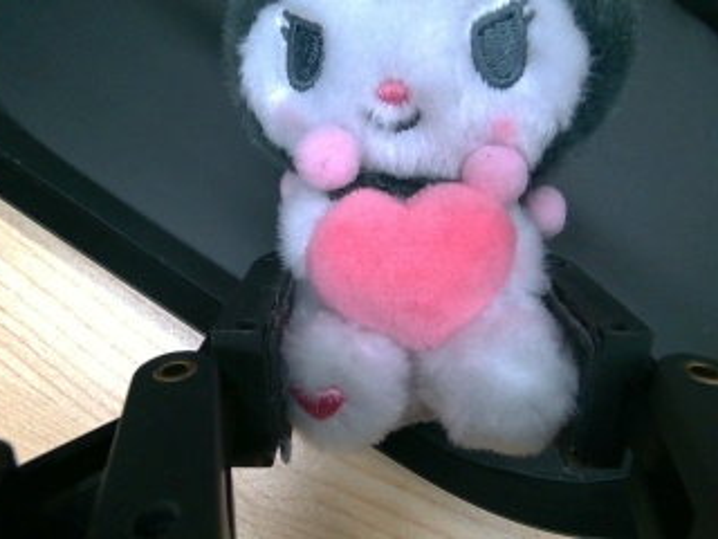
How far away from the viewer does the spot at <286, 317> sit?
~7.9 centimetres.
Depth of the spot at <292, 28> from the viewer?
~6.6 centimetres.
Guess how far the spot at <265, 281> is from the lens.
~8.6 centimetres.
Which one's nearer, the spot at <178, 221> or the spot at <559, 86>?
The spot at <559, 86>.
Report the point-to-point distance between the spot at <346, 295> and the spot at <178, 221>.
~9.5 centimetres.
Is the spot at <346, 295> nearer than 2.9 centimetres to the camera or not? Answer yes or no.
No.
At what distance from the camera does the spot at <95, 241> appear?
~13.1 centimetres.
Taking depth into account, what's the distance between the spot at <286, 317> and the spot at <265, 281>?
~1.0 centimetres.
